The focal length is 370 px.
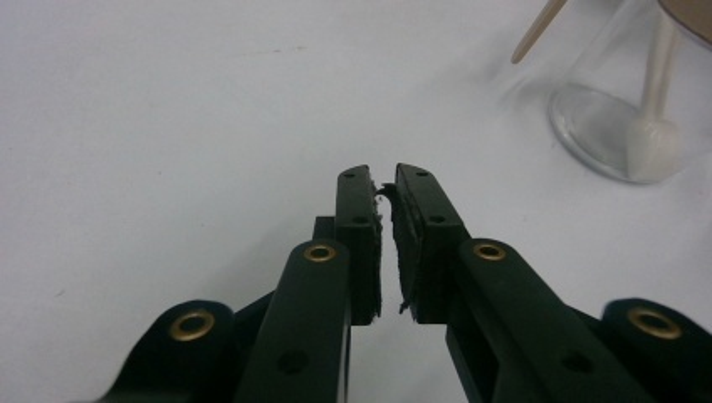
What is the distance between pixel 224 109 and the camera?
189 mm

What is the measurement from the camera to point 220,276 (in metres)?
0.147

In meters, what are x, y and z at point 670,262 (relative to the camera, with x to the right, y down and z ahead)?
(0.156, 0.030, 0.179)

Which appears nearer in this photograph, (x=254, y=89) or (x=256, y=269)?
(x=256, y=269)

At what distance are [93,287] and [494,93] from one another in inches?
8.95

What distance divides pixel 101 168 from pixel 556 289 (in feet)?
0.699

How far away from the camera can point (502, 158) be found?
19.8cm

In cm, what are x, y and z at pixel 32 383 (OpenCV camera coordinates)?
(-10.8, 6.1, 12.1)

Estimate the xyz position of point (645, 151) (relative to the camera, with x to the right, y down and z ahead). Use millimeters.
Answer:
(141, -24, 176)

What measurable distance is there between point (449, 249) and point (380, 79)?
0.515 ft

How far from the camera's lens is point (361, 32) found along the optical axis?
0.234 meters

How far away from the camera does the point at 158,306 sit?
5.45 inches

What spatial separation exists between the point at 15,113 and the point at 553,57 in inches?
12.30

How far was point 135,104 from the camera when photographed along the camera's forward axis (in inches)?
7.22

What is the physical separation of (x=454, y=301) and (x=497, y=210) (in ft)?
0.364

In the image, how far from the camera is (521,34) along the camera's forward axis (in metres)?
0.258

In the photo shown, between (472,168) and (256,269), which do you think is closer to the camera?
(256,269)

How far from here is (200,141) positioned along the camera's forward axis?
178 mm

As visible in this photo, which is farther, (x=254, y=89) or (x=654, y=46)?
(x=254, y=89)

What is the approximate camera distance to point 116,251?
0.481 feet

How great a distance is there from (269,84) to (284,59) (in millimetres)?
23
